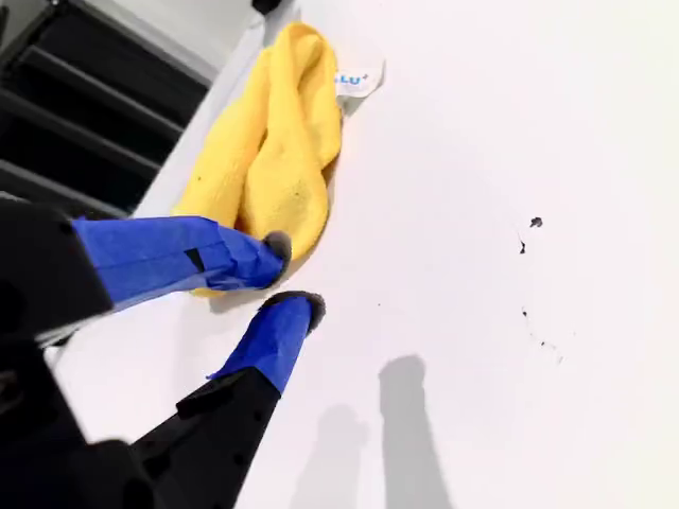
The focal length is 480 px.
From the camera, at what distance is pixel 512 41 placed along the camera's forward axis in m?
0.186

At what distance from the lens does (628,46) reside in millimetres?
147

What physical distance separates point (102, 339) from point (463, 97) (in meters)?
0.409

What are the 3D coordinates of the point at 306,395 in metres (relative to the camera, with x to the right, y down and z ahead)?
(-0.015, 0.058, 0.196)

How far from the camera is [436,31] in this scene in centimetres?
23.3

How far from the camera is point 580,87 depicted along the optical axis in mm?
154

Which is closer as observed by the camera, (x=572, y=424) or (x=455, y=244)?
(x=572, y=424)

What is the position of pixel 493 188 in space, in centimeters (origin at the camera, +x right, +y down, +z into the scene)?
(5.2, -2.3, 16.5)

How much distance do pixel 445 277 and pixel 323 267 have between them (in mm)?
74

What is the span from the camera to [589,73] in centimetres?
15.4

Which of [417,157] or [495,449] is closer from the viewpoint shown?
[495,449]

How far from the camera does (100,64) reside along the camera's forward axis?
1749mm

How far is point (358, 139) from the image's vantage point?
25.0 cm

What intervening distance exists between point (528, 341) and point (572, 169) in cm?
5.4

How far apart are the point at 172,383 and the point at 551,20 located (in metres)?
0.272

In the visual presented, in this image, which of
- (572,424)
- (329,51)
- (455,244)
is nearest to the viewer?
(572,424)

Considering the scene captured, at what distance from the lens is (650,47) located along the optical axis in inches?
5.54

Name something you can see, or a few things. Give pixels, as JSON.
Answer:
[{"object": "towel", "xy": [272, 138]}]
